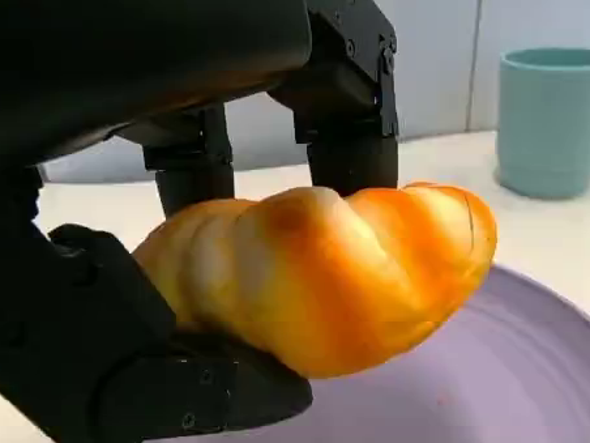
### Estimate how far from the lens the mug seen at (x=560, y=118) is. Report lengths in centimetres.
27.1 centimetres.

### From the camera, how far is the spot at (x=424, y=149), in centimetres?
39.9 centimetres.

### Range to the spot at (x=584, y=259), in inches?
10.2 inches.

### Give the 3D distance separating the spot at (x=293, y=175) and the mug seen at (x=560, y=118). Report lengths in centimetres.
18.2 centimetres.

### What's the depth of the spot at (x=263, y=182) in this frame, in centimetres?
37.2 centimetres.

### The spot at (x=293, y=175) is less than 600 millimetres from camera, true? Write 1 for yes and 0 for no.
1

